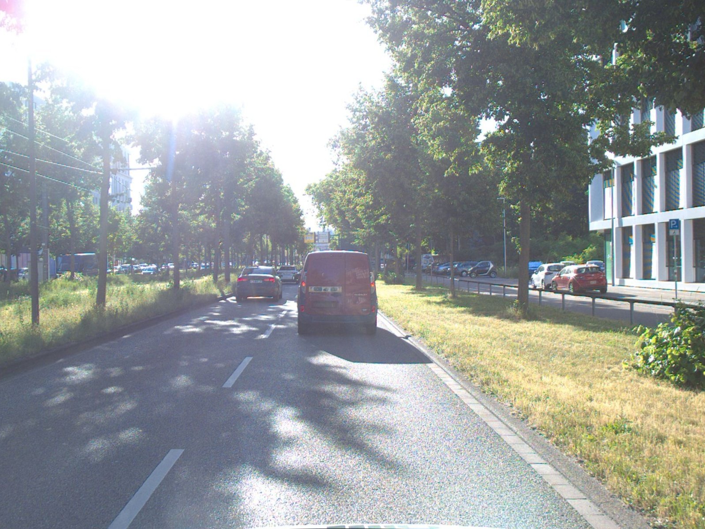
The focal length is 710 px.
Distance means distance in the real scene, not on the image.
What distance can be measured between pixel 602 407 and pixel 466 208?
21.3 metres

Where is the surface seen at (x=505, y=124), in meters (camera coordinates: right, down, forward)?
(4.13, -3.60, 19.25)

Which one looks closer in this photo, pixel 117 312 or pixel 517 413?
pixel 517 413

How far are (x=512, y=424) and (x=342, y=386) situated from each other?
2550mm

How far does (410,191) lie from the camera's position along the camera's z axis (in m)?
34.7

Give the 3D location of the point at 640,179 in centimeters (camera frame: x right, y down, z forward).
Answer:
(1596, -452, 3965)

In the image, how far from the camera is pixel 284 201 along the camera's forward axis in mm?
55880

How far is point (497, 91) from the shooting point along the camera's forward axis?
16338 mm

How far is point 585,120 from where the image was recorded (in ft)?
55.7

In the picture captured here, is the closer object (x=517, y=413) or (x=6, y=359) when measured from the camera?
(x=517, y=413)

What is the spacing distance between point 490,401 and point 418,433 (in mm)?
1607

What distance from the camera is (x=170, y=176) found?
92.7 feet

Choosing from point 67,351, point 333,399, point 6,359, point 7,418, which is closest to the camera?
point 7,418

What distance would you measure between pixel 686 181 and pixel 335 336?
2589 centimetres

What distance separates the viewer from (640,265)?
131ft

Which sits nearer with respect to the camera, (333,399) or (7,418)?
(7,418)

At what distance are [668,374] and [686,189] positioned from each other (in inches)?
1113

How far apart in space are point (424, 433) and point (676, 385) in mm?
3651

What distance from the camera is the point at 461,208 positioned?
2759 centimetres

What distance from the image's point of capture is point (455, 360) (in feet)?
35.6

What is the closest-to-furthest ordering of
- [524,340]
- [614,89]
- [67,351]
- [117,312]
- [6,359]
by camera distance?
[6,359] → [614,89] → [67,351] → [524,340] → [117,312]

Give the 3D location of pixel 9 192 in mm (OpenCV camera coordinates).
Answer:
(-18056, -3608, 37215)

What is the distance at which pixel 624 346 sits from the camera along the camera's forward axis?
11.6 meters
